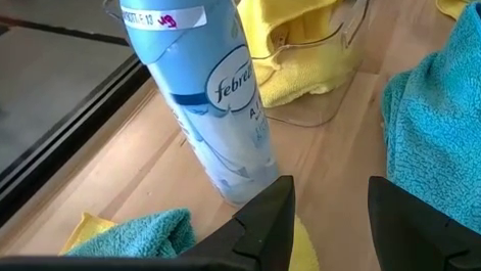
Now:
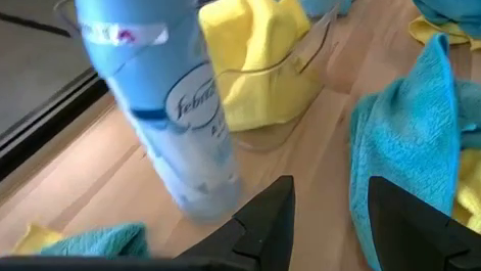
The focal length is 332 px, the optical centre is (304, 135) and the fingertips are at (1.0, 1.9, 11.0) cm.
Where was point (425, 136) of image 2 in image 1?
[464, 109]
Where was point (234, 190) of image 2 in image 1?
[272, 174]
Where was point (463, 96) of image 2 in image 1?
out of view
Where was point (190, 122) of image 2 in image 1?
[230, 104]
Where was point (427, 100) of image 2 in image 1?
[464, 72]
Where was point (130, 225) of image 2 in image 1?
[175, 210]
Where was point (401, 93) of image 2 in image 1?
[436, 68]
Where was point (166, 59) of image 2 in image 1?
[206, 42]
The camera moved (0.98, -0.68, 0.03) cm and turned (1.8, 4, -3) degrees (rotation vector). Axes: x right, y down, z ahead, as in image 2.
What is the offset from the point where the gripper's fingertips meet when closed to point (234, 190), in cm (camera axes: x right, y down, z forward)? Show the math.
Same point in image 1: (272, 174)
Lens distortion: small, but the point shifts too little to triangulate reliably
Estimated depth ≈ 27.4 cm
Right of the camera = (x − centre x) × depth / focal length = (234 − 304) × 27.4 / 332 = -5.8 cm
Down from the camera = (y − centre y) × depth / focal length = (190 − 135) × 27.4 / 332 = 4.5 cm
Offset = (right, down, depth) − fingertips = (-5.8, 4.5, 27.4) − (1.0, 1.9, 11.0) = (-6.8, 2.6, 16.4) cm
Would the fingertips close on that exact spot? no
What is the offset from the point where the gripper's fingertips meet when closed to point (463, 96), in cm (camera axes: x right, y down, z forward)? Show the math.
Same point in image 1: out of view, so can't triangulate
Estimated depth ≈ 29.1 cm
Right of the camera = (x − centre x) × depth / focal length = (463 − 304) × 29.1 / 332 = 13.9 cm
Down from the camera = (y − centre y) × depth / focal length = (96 − 135) × 29.1 / 332 = -3.4 cm
Offset = (right, down, depth) − fingertips = (13.9, -3.4, 29.1) − (1.0, 1.9, 11.0) = (12.9, -5.3, 18.1) cm
Would the fingertips close on that exact spot? no
